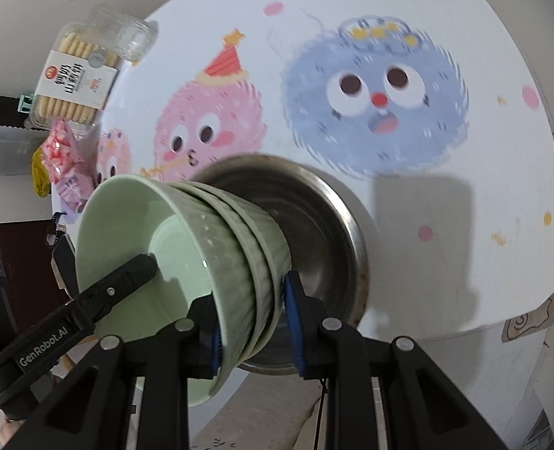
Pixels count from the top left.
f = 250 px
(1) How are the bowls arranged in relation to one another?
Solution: Stacked, one inside another.
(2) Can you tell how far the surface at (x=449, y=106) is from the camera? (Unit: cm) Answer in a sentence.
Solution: From the lens, the surface at (x=449, y=106) is about 15.8 cm away.
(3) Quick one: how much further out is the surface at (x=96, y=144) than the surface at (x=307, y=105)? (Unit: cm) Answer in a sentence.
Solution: The distance from the camera to the surface at (x=96, y=144) exceeds that to the surface at (x=307, y=105) by 14.5 cm.
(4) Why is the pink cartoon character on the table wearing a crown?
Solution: The large pink cartoon character is wearing a pointed party hat, not a crown.
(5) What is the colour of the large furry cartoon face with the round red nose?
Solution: The large furry cartoon face is blue.
